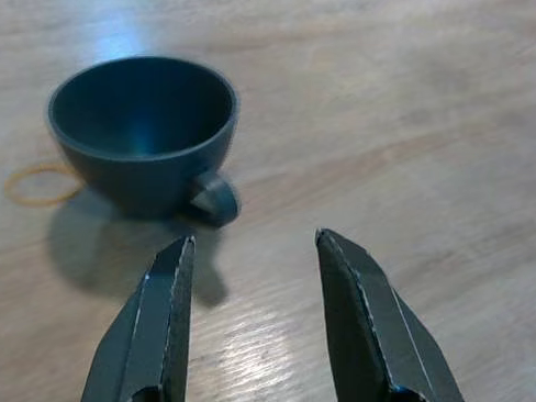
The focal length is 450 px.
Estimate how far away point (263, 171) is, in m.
0.282
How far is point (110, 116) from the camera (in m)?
0.260
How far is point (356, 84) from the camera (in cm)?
36.4
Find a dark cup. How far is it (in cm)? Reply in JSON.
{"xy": [143, 131], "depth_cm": 27.0}
